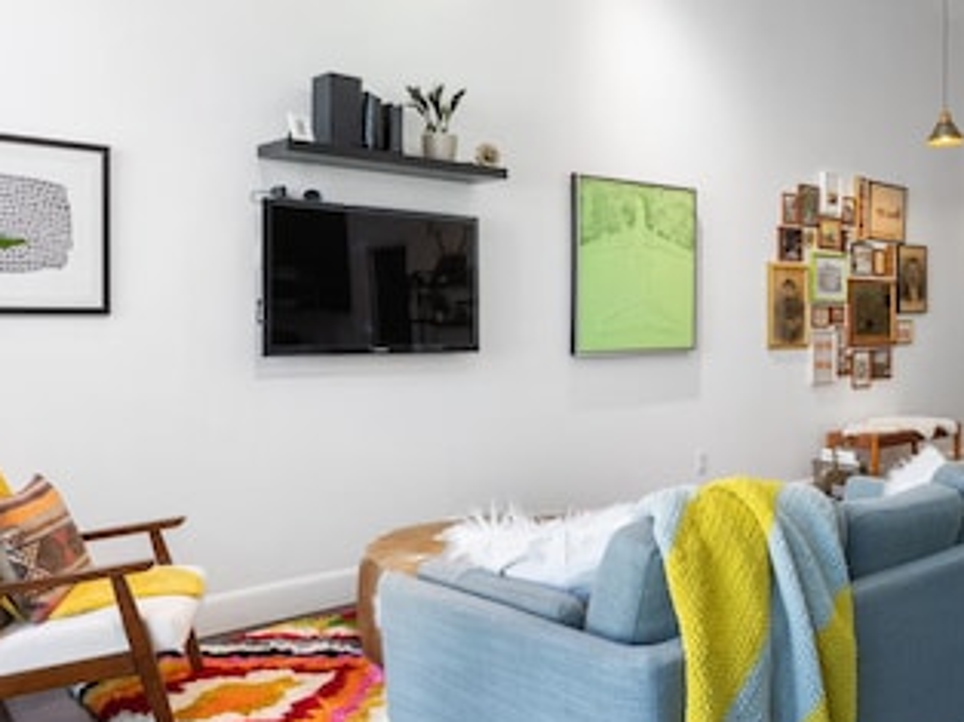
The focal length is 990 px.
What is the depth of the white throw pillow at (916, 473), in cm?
297.7
